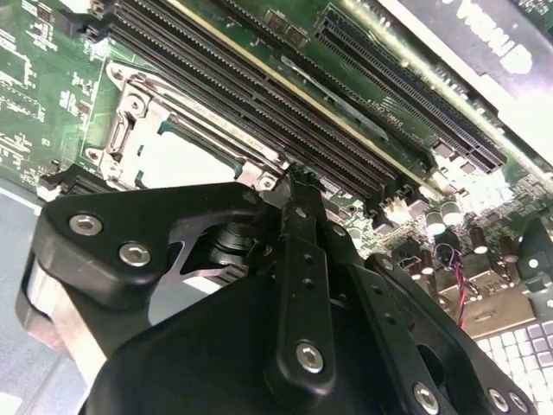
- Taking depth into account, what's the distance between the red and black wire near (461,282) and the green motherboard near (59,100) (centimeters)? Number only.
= 21.1
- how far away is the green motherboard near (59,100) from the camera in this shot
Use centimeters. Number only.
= 16.2
